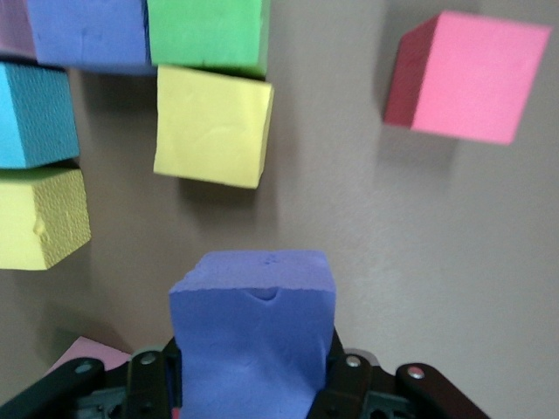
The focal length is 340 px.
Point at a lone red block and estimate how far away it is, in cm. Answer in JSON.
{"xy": [472, 76], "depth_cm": 18.1}
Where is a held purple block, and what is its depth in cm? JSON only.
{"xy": [252, 337], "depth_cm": 11.7}
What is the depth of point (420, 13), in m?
0.225
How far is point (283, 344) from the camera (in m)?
0.116
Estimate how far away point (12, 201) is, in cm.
20.7
